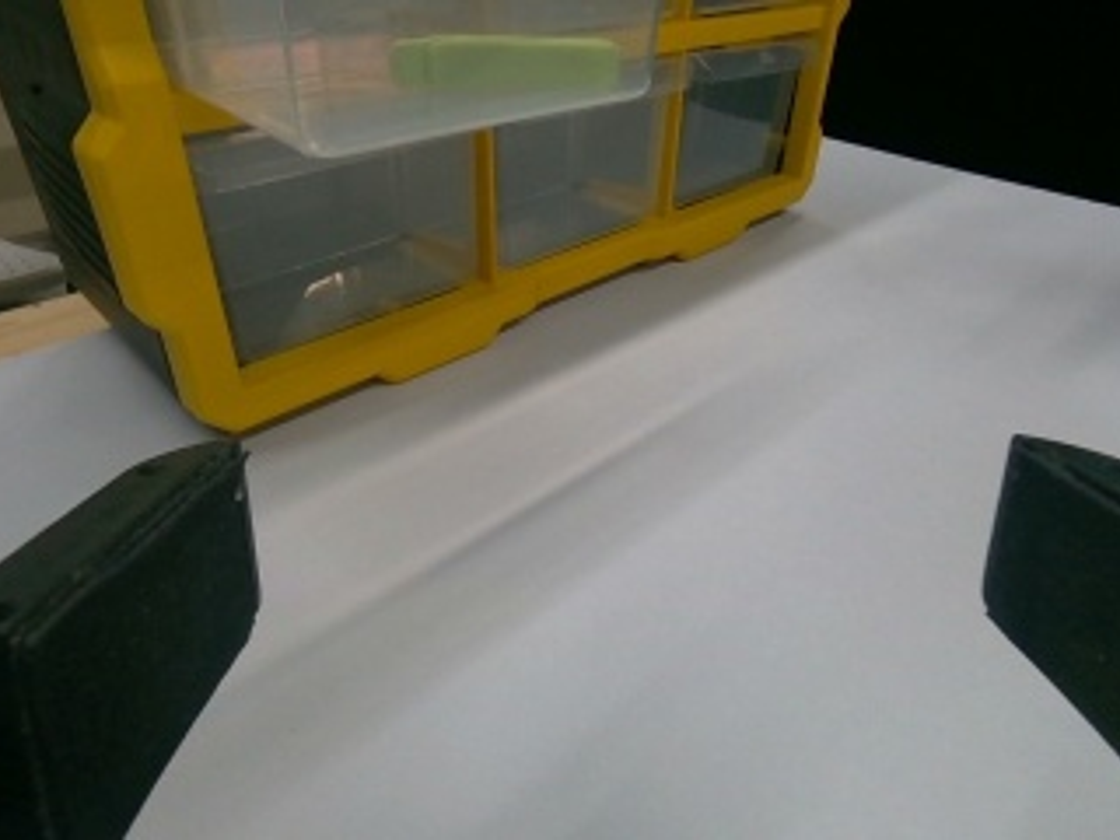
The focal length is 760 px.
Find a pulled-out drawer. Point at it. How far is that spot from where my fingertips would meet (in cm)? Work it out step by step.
Where the fingertips would meet: at (605, 470), depth ≈ 11.4 cm
Pulled-out drawer: at (376, 71), depth ≈ 17.1 cm
Ahead = object depth - fingertip depth = 17.1 - 11.4 = 5.7 cm
Right of the fingertips ≈ -4.7 cm
Down from the fingertips ≈ -8.6 cm
Total distance = sqrt(ahead^2 + right^2 + down^2) = sqrt(5.7^2 + (-4.7)^2 + (-8.6)^2) = 11.3 cm
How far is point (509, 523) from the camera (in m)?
0.247
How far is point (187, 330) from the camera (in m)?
0.241
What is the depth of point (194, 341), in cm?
24.4
